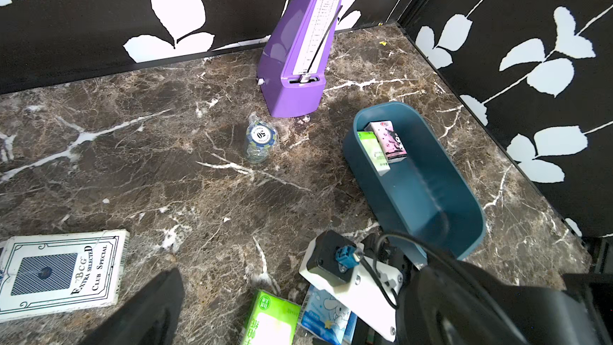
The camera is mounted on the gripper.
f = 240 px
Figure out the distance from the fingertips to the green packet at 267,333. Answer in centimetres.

20.4 centimetres

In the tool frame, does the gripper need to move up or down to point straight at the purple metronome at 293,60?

up

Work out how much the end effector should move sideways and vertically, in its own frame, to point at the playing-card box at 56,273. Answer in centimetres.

23.2 centimetres to the left, 11.0 centimetres down

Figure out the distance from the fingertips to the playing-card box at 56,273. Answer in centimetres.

27.1 centimetres

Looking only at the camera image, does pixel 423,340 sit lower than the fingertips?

yes

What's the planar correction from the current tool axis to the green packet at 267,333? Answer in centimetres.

3.9 centimetres to the left, 18.5 centimetres down

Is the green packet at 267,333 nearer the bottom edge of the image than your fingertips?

yes

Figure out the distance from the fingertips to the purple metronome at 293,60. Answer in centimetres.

30.1 centimetres

